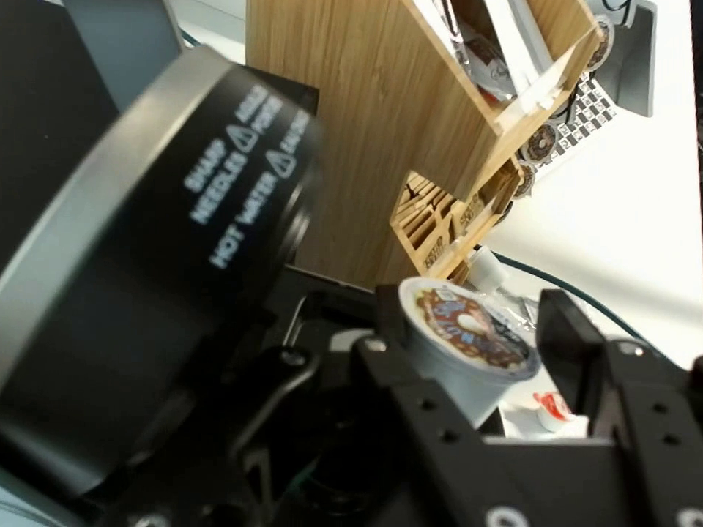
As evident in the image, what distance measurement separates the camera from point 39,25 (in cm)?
24.9

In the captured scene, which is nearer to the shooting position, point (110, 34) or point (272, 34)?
point (110, 34)

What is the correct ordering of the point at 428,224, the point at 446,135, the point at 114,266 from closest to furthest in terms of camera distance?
the point at 114,266 < the point at 446,135 < the point at 428,224

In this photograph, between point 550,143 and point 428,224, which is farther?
point 550,143

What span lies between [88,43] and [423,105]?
173 mm

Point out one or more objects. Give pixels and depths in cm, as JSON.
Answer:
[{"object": "brown donut-print lid", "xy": [469, 325], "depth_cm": 15.8}]

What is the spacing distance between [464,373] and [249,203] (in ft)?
0.245

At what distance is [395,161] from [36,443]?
0.844ft

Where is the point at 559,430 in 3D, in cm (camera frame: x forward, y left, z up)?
(51.3, -20.2, -16.1)

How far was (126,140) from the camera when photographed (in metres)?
0.098

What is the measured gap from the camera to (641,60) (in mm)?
1100

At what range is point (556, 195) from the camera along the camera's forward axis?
2.523 feet

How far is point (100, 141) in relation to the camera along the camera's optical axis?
0.097 metres

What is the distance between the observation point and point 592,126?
875 mm

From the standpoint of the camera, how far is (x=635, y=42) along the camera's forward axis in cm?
115.4

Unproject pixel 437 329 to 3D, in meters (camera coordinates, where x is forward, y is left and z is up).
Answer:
(0.151, -0.024, -0.019)

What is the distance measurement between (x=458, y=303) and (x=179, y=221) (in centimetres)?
9.8

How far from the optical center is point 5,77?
0.224 meters
